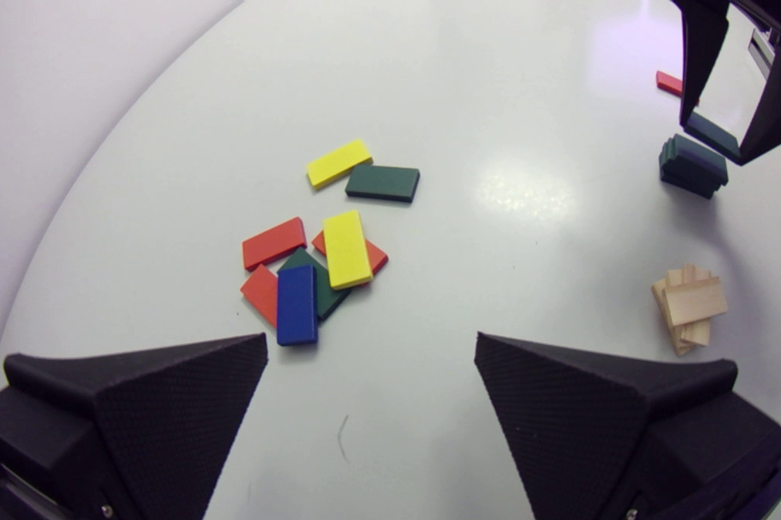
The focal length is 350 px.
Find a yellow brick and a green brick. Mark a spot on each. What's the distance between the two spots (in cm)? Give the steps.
Yellow brick: pixel (338, 161), depth ≈ 22.3 cm
Green brick: pixel (382, 183), depth ≈ 20.4 cm
Offset in the image plane ≈ 3.3 cm
Depth offset = 22.3 − 20.4 = 1.9 cm
Straight-line distance = √(offset in the image plane² + depth offset²) = √(3.3² + 1.9²) = 3.8 cm
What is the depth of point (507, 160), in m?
0.194
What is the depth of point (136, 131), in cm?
38.3
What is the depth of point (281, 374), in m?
0.171
